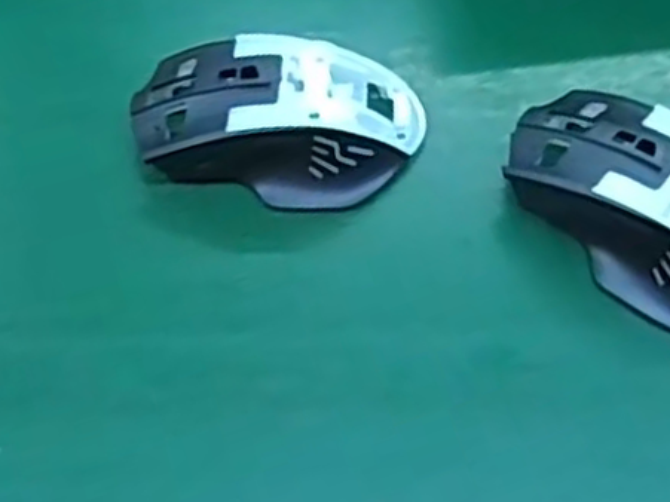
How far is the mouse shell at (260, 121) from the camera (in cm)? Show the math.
Edge pixels: (145, 83), (415, 156)
Real size ≈ 11.1 cm
Apparent size = √((415 - 145)² + (156 - 83)²) = 280 px
Focal length ≈ 1020 px
Depth = focal length · real size / apparent size = 1020 · 11.1 / 280 = 40.4 cm
